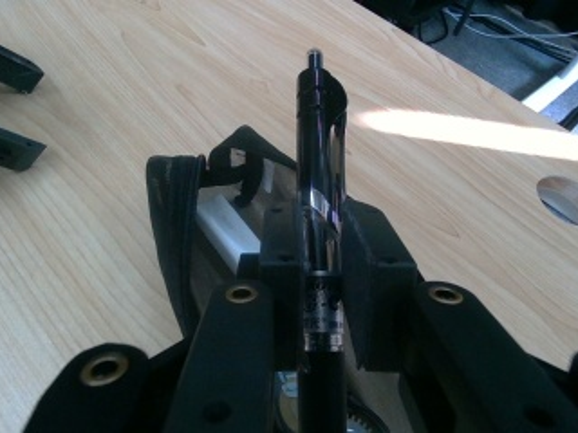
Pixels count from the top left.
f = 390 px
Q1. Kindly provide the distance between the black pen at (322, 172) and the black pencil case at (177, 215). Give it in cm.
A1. About 7.3 cm

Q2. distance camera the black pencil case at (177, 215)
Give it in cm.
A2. About 16.8 cm

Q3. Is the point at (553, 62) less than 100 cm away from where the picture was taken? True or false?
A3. False

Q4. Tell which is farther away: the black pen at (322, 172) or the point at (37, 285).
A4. The point at (37, 285)

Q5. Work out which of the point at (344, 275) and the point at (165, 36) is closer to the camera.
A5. The point at (344, 275)

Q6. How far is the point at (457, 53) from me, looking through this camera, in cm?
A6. About 156.7 cm

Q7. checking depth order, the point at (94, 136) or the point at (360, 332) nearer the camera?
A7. The point at (360, 332)

